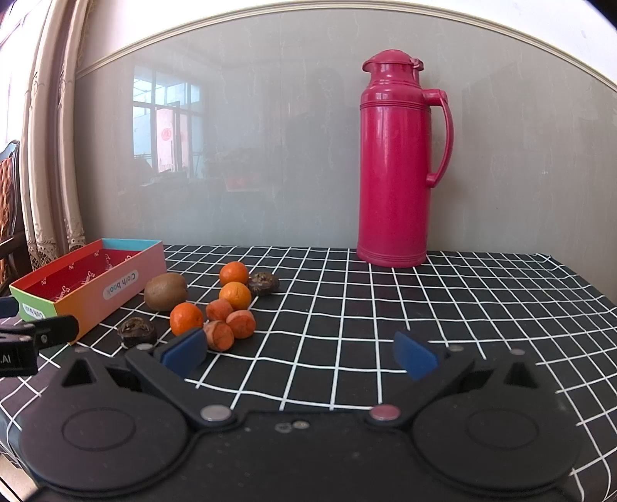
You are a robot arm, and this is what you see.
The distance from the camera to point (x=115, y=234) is 70.8 cm.
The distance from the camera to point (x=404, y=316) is 34.0 cm.
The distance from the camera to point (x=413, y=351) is 10.8 cm.
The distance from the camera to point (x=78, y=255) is 41.8 cm.
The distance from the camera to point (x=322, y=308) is 36.7 cm.
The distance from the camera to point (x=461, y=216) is 55.2 cm.
